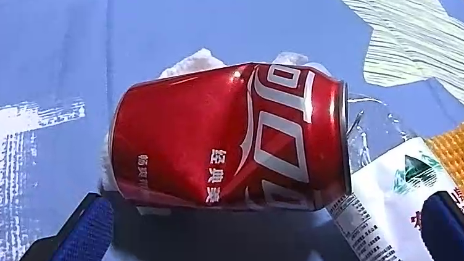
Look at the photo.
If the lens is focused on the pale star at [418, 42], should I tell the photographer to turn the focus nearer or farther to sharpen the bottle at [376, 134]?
Nearer.
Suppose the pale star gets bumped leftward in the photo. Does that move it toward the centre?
Yes.
